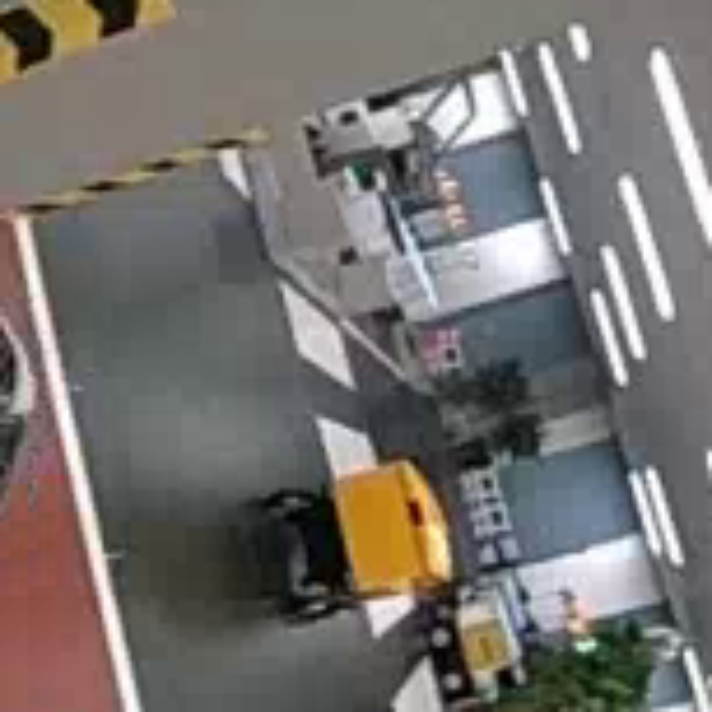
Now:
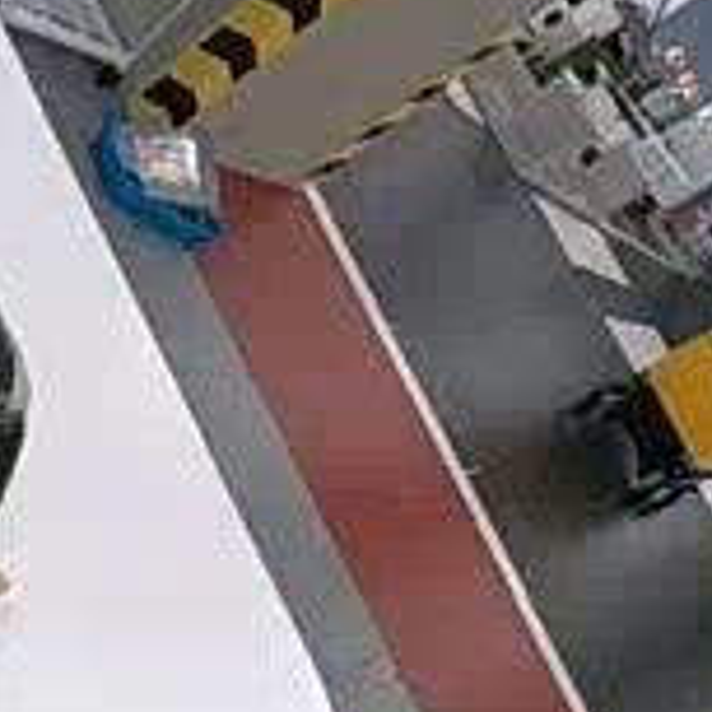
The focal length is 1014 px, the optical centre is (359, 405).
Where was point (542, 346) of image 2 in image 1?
[238, 435]
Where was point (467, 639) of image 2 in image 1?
out of view
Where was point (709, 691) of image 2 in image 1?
out of view
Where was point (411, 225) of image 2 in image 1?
[132, 284]
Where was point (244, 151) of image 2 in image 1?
out of view
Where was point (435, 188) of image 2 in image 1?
[172, 251]
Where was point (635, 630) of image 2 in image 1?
out of view
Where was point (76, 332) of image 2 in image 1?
out of view
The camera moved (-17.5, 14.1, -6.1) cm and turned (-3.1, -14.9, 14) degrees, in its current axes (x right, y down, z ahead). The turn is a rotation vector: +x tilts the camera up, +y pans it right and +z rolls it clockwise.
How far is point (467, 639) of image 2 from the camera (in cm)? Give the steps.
In image 1: out of view, so can't triangulate
Depth by eye ≈ 253.9 cm
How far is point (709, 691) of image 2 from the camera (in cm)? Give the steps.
In image 1: out of view, so can't triangulate
Depth by eye ≈ 413.1 cm
